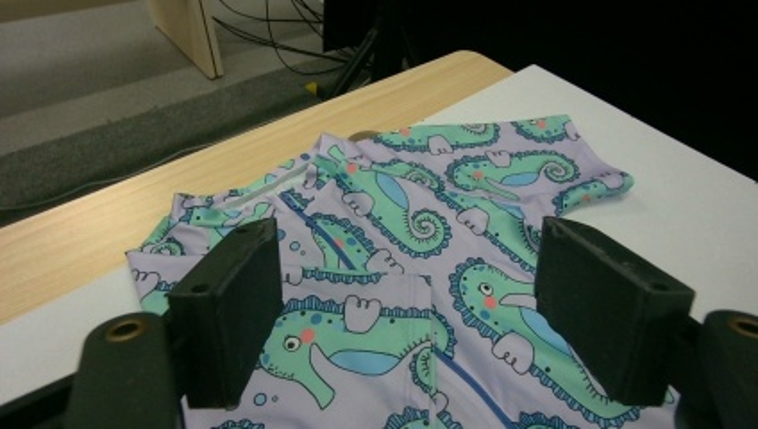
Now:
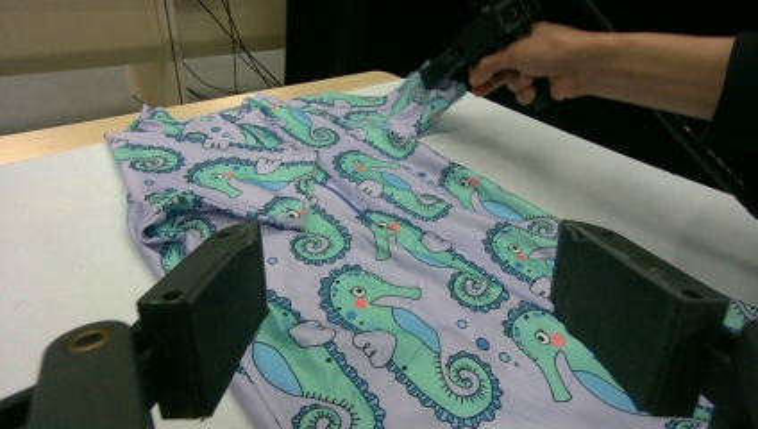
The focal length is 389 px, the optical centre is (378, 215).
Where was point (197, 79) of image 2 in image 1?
[223, 5]
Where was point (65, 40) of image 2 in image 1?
out of view
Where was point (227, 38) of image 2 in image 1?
out of view
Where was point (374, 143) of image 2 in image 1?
[501, 240]
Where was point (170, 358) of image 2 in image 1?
on the gripper
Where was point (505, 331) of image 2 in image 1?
out of view
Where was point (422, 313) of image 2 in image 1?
out of view
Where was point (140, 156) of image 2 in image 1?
hidden
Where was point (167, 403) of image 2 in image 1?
on the gripper
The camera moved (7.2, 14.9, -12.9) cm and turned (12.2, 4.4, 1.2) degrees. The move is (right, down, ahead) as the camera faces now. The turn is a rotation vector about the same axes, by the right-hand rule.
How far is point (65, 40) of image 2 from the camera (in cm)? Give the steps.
Match in image 1: out of view, so can't triangulate
Depth ≈ 125.3 cm
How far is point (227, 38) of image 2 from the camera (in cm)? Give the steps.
Match in image 1: out of view, so can't triangulate
Depth ≈ 160.2 cm
